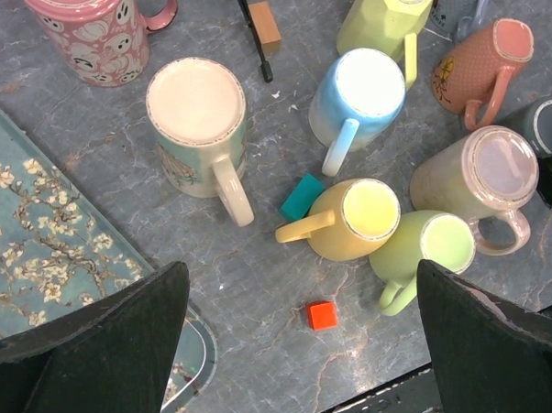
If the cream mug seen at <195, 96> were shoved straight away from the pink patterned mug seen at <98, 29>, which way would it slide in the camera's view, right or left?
right

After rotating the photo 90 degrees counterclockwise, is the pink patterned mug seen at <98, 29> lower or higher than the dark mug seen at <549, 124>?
lower

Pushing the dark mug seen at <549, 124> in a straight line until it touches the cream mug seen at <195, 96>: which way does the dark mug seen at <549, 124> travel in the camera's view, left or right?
left

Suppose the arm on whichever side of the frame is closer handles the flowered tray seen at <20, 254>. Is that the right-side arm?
no

